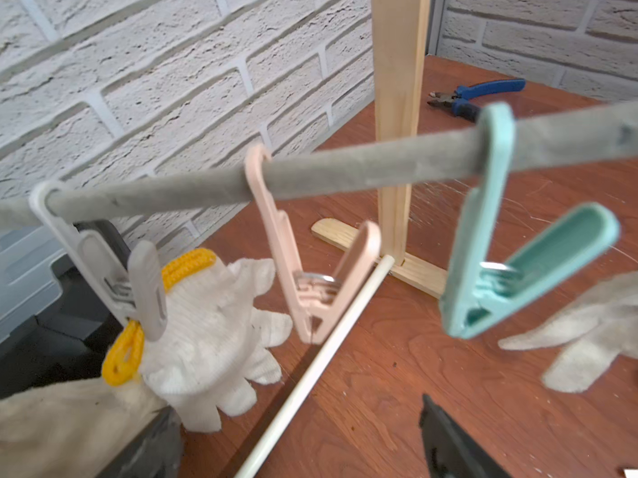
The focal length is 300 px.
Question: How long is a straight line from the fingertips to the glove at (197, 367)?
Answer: Estimated at 114 millimeters.

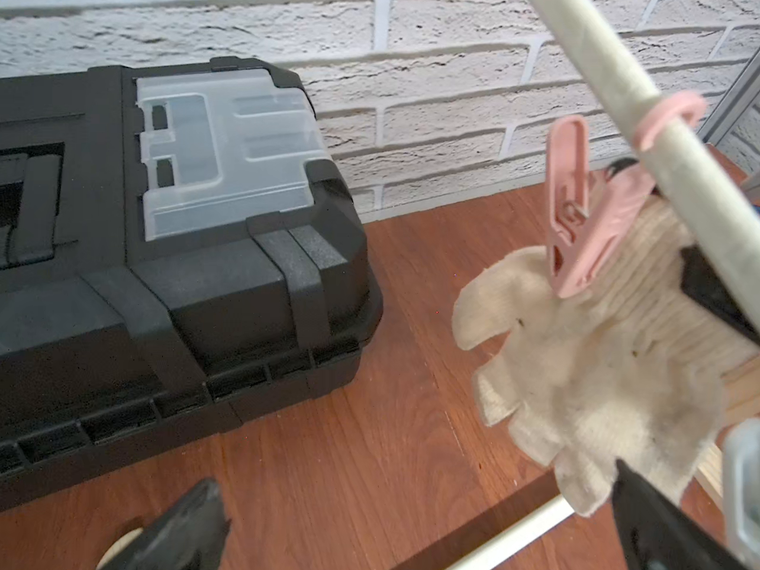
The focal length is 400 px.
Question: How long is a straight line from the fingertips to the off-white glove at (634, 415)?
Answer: Estimated at 94 millimeters.

